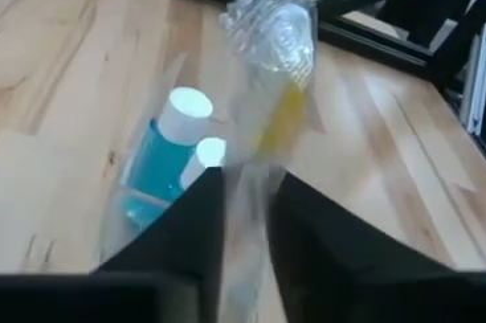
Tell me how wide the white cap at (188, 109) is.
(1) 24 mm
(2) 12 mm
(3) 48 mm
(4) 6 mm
(1)
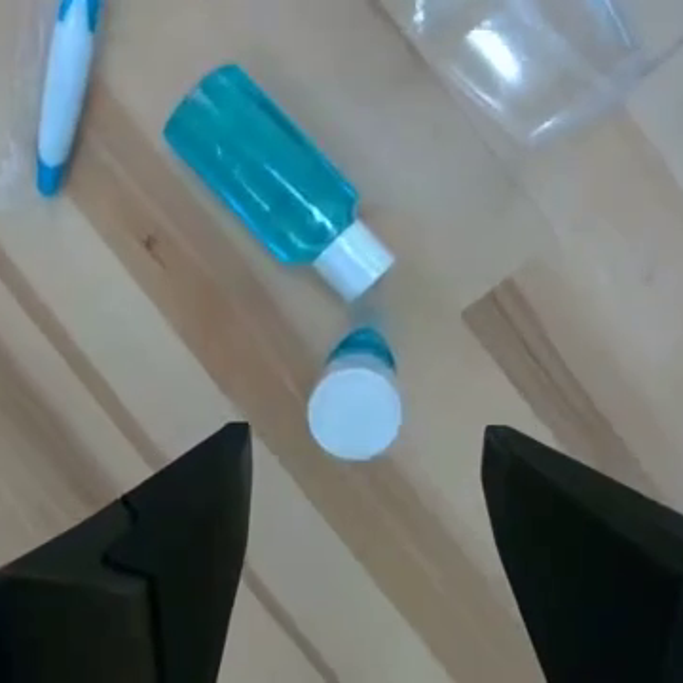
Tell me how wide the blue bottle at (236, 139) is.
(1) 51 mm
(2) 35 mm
(2)
